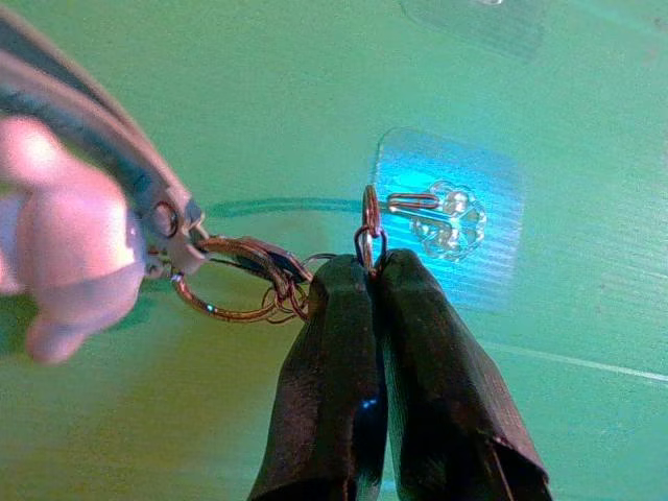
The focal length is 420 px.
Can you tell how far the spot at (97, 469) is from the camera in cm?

Looks like 11 cm.

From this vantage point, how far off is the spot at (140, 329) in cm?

Looks like 11 cm.

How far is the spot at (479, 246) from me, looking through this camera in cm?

Its depth is about 14 cm.

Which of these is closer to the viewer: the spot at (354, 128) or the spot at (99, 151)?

The closer one is the spot at (99, 151).

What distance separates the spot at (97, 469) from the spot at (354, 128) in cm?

11 cm

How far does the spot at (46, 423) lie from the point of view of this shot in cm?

Depth: 11 cm.

